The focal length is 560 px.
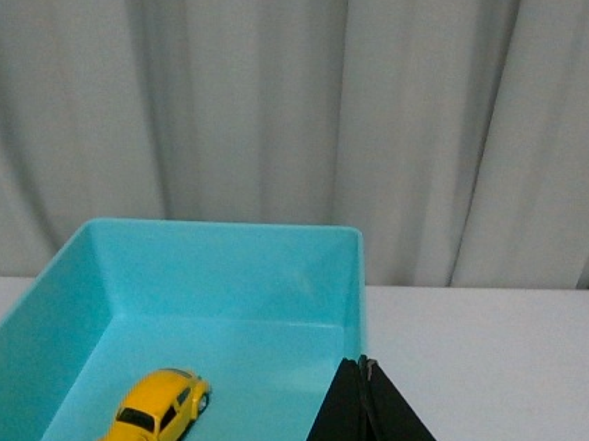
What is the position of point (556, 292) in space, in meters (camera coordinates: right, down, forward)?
(0.270, 0.075, 0.566)

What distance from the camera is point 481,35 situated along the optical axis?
0.439 m

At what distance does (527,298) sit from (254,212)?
0.949 feet

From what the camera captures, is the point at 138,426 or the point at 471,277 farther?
the point at 471,277

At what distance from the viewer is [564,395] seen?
446mm

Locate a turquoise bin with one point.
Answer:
(230, 251)

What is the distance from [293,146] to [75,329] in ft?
0.792

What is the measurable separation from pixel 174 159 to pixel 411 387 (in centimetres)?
29.2

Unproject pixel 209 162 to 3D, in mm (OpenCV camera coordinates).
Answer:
(-77, -52, 506)

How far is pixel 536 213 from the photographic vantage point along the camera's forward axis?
1.682 feet

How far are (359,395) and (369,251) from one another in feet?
1.558

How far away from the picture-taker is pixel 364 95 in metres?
0.461

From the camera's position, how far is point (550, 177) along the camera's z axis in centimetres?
48.9

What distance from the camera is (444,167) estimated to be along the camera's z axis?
496mm

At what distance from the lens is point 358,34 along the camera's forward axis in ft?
1.421

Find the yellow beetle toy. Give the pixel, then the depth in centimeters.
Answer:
(149,427), 36.3 centimeters

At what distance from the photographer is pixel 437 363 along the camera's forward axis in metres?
0.476

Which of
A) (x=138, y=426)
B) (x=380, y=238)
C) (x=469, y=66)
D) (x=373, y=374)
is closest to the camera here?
(x=373, y=374)
